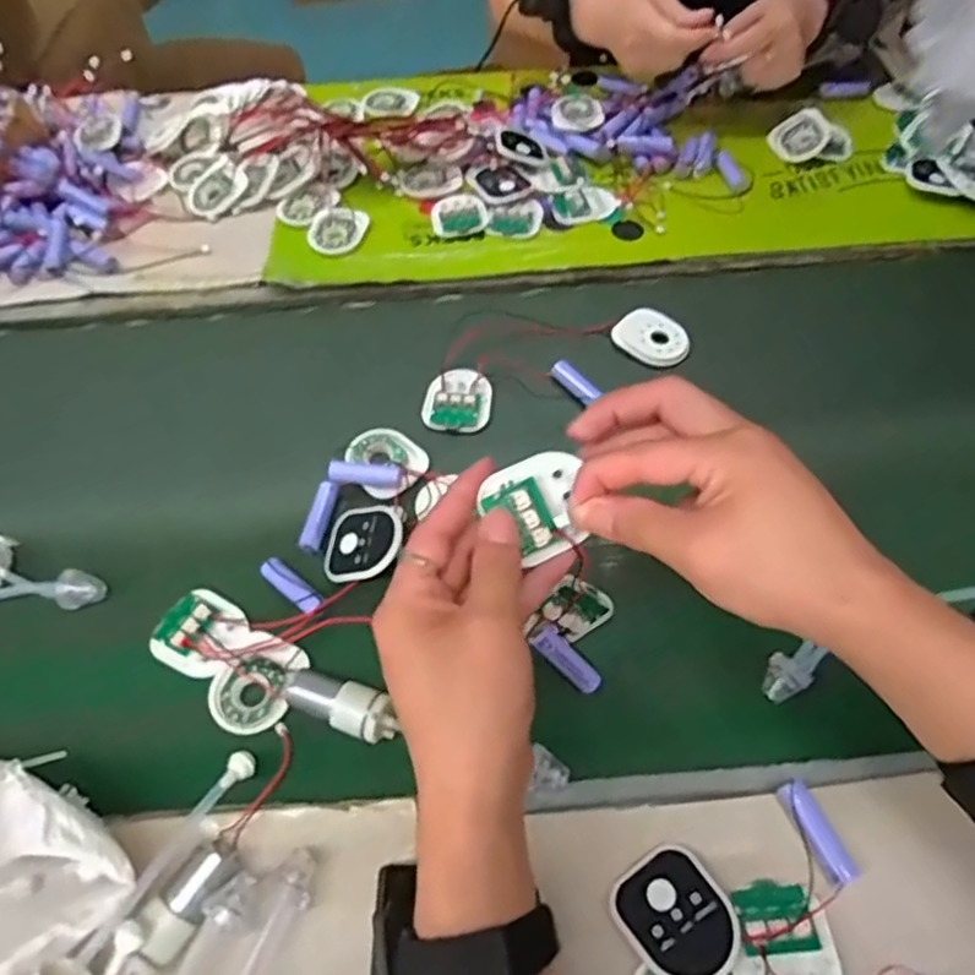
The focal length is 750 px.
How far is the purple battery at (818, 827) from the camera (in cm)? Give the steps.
Edge pixels: (786, 783), (848, 884)
Real size ≈ 5.9 cm
Size in pixels = √((848 - 786)² + (884 - 783)²) = 119 px
Distance from the camera = focal length · real size / size in pixels = 750 · 5.9 / 119 = 37.2 cm
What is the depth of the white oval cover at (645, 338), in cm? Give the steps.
Edge pixels: (620, 319), (685, 359)
Real size ≈ 6.0 cm
Size in pixels = √((685 - 620)² + (359 - 319)²) = 76 px
Distance from the camera = focal length · real size / size in pixels = 750 · 6.0 / 76 = 59.2 cm
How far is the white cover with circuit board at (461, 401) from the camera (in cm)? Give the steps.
Edge pixels: (423, 402), (492, 402)
Real size ≈ 5.3 cm
Size in pixels = 492 - 423 = 69 px
Distance from the camera = focal length · real size / size in pixels = 750 · 5.3 / 69 = 57.6 cm
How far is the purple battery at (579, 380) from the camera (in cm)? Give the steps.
Edge pixels: (553, 364), (595, 401)
Real size ≈ 4.2 cm
Size in pixels = √((595 - 553)² + (401 - 364)²) = 56 px
Distance from the camera = focal length · real size / size in pixels = 750 · 4.2 / 56 = 56.2 cm
